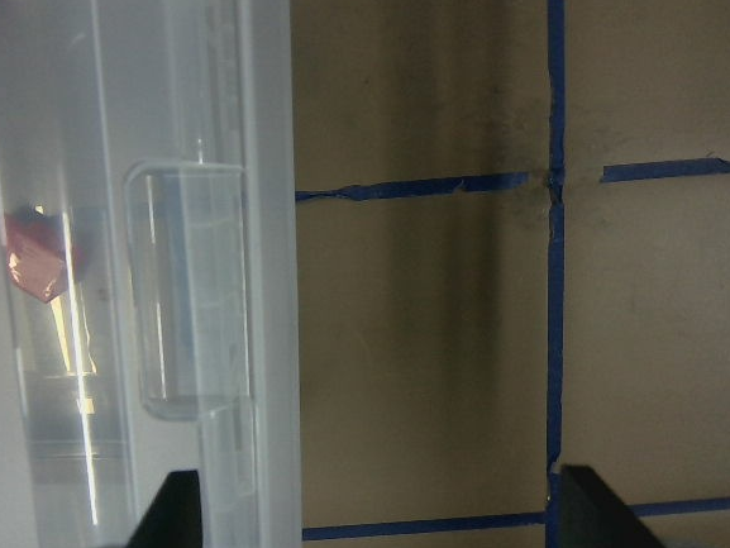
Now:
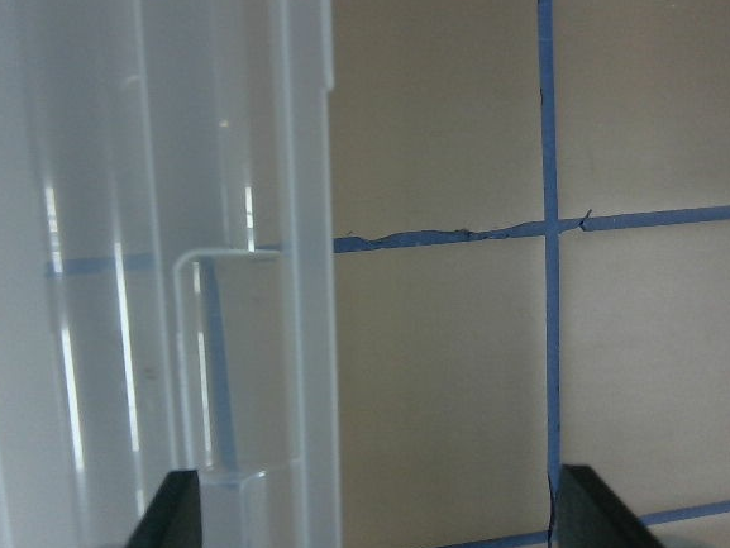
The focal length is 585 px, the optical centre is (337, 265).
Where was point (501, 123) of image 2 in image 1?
out of view
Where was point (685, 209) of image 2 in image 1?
out of view
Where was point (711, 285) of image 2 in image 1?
out of view
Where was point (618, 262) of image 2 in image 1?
out of view
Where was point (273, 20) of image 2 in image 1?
out of view
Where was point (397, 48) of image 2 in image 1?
out of view
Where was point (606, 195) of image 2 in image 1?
out of view
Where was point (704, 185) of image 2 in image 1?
out of view
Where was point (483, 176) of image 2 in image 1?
out of view
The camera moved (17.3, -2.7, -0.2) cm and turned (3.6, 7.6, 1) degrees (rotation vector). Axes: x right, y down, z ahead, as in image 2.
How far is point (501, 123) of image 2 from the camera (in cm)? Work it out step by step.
Same point in image 1: out of view, so can't triangulate
Estimated depth: about 39.9 cm
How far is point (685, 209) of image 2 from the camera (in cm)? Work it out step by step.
Same point in image 1: out of view, so can't triangulate
Estimated depth: about 42.8 cm
